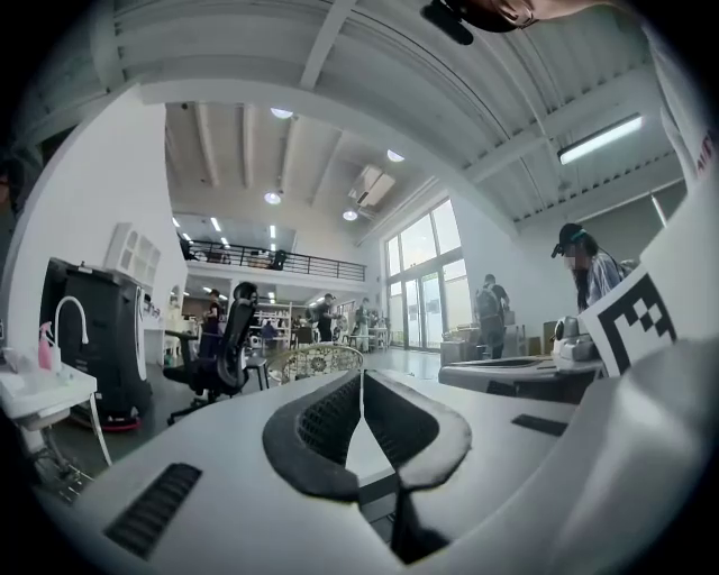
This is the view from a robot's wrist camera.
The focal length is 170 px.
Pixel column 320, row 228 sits 246 in from the camera.
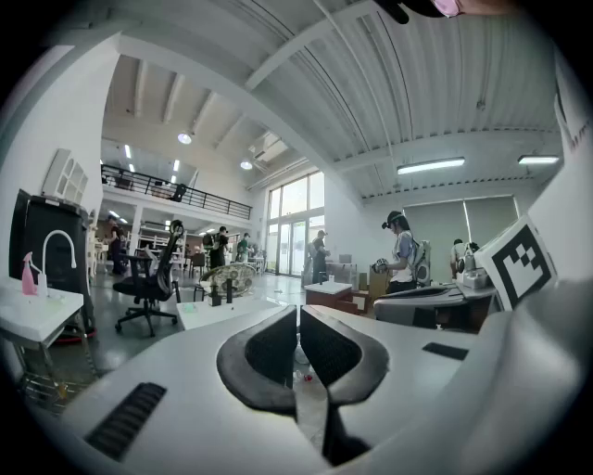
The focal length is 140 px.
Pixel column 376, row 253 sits 134 in from the camera.
